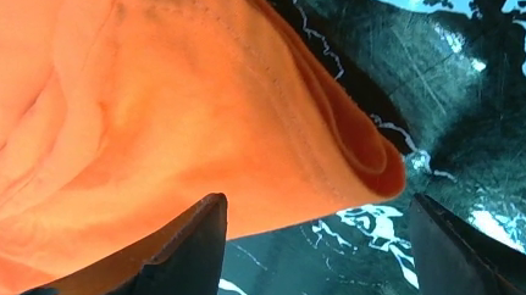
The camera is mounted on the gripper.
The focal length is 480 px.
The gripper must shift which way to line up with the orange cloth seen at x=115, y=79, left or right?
left
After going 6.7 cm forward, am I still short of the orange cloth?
Nope
